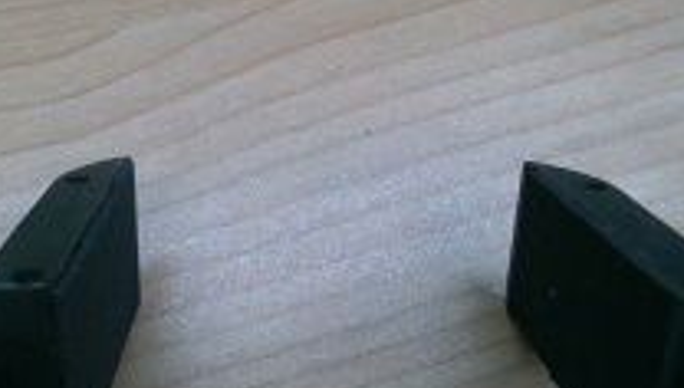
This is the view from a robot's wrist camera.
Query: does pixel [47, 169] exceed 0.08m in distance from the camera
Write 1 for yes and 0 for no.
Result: 1
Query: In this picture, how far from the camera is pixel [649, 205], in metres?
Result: about 0.127m
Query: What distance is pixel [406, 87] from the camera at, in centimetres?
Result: about 13.2cm
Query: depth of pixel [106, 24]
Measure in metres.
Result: about 0.131m
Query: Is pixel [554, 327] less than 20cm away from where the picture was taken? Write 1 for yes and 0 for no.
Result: 1
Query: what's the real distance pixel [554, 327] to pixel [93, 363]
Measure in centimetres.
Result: about 5.4cm
